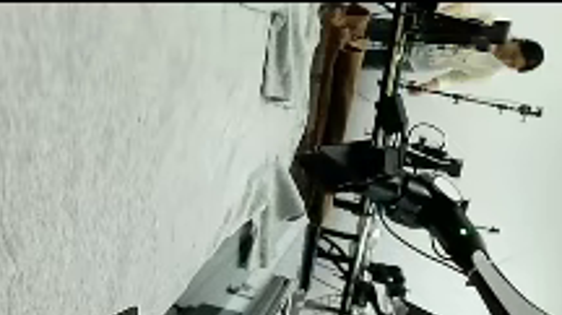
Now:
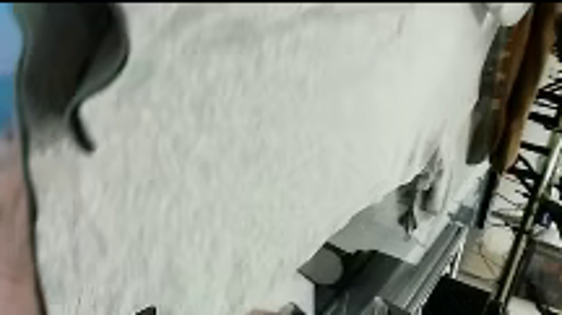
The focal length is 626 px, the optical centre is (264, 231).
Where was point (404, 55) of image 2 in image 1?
[220, 51]
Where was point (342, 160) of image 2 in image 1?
[165, 136]
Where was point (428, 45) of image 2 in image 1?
[241, 53]
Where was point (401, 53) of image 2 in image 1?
[217, 46]
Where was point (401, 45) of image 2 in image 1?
[217, 38]
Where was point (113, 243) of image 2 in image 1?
out of view
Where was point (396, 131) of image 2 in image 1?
[218, 132]
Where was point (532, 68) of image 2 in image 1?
[335, 126]
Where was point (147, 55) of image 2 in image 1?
out of view
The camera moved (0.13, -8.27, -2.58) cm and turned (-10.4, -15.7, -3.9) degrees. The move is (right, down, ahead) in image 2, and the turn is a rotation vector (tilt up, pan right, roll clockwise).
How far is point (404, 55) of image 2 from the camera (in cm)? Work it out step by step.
In image 1: (220, 51)
Lens distortion: small
With the camera's turn undone = (220, 51) rotated by (10.4, 15.7, 3.9) degrees = (415, -83)
Disparity in y = -83 - 55 = -138 px
Pixels from centre = -83 - 231 = -314 px
Depth = (focal length · move down - pixels from centre · move ahead) / disparity = (626 · (-8.27) - (-314) · (-2.58)) / (-138) = (-5177.02 - 810.12) / (-138) = -5987.14 / (-138) = 43.4 cm
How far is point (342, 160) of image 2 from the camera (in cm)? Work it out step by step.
In image 1: (165, 136)
Lens distortion: small
With the camera's turn undone = (165, 136) rotated by (10.4, 15.7, 3.9) degrees = (348, 14)
Disparity in y = 14 - 160 = -146 px
Pixels from centre = 14 - 231 = -217 px
Depth = (focal length · move down - pixels from centre · move ahead) / disparity = (626 · (-8.27) - (-217) · (-2.58)) / (-146) = (-5177.02 - 559.86) / (-146) = -5736.88 / (-146) = 39.3 cm
